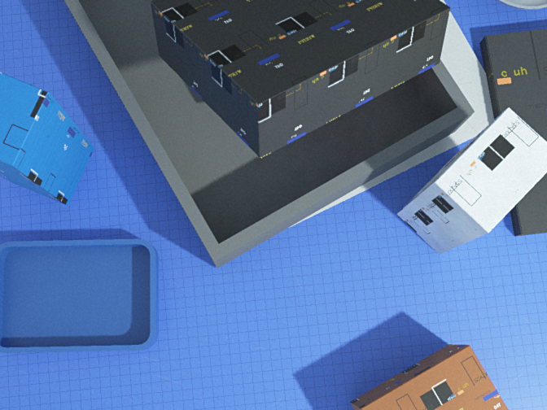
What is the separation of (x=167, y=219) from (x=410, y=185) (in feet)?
0.874

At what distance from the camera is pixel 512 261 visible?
81.4cm

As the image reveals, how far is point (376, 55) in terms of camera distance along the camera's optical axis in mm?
650

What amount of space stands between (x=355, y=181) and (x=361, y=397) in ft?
0.725

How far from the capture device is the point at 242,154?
820 millimetres

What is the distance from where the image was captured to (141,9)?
845mm

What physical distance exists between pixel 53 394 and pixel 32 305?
9.5cm

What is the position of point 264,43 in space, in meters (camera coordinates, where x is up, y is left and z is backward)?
(0.138, 0.008, -0.643)

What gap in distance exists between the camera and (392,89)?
83.8 centimetres

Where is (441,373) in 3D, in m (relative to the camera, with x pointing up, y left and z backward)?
(-0.159, -0.158, -0.715)

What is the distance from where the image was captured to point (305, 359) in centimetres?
78.9

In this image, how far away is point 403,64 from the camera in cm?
68.4

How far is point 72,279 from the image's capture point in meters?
0.793

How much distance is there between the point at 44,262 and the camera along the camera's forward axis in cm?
79.5

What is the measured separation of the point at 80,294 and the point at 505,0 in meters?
0.569

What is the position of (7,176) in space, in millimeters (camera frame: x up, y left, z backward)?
(29, 271, -760)

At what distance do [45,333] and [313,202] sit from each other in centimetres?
31.3

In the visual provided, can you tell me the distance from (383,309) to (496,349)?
0.407 ft
